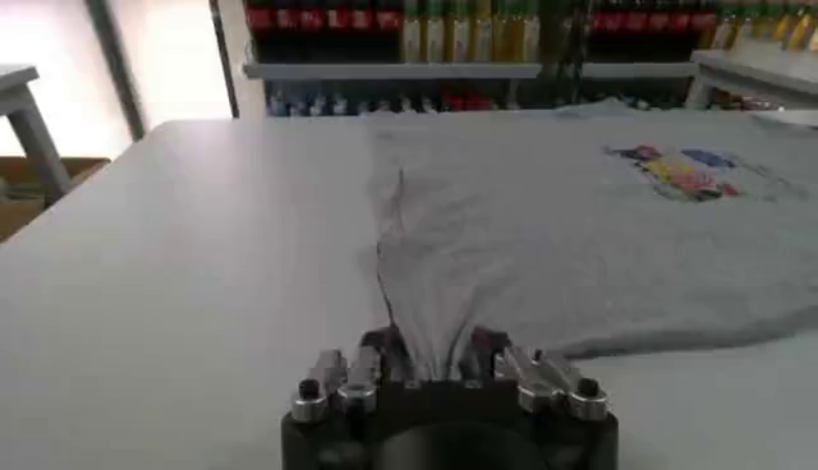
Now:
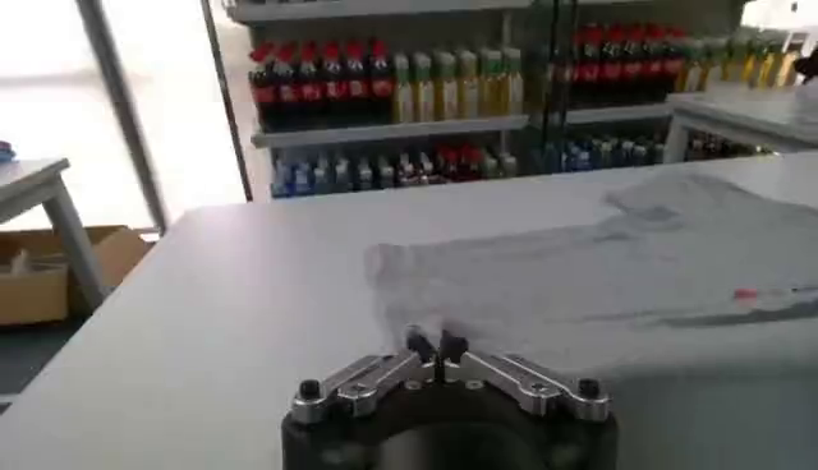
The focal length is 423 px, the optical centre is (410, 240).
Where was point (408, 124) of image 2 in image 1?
[413, 64]
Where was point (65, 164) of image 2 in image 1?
[34, 74]
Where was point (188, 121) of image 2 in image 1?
[177, 49]
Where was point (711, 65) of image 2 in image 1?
[742, 23]
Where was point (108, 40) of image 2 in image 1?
out of view
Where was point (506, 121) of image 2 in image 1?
[519, 70]
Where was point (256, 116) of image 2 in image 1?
[249, 44]
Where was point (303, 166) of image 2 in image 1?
[299, 105]
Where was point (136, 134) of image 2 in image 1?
[119, 59]
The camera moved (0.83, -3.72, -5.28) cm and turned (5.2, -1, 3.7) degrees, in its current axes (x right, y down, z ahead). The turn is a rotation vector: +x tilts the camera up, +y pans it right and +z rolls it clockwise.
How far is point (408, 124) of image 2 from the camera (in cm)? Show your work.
Same point in image 1: (413, 64)
Lens distortion: small
With the camera's turn undone = (413, 64) rotated by (-5.2, 1, -3.7) degrees = (410, 107)
Shift in y = 107 - 124 = -17 px
Pixels from centre = 107 - 240 = -133 px
Depth = (focal length × move down - pixels from centre × move ahead) / shift = (423 × (-3.72) - (-133) × (-5.28)) / (-17) = (-1573.56 - 702.24) / (-17) = -2275.8 / (-17) = 133.9 cm
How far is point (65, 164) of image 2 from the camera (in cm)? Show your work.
Same point in image 1: (34, 74)
Lens distortion: small
With the camera's turn undone = (34, 74) rotated by (-5.2, 1, -3.7) degrees = (49, 142)
Shift in y = 142 - 164 = -22 px
Pixels from centre = 142 - 240 = -98 px
Depth = (focal length × move down - pixels from centre × move ahead) / shift = (423 × (-3.72) - (-98) × (-5.28)) / (-22) = (-1573.56 - 517.44) / (-22) = -2091 / (-22) = 95.0 cm
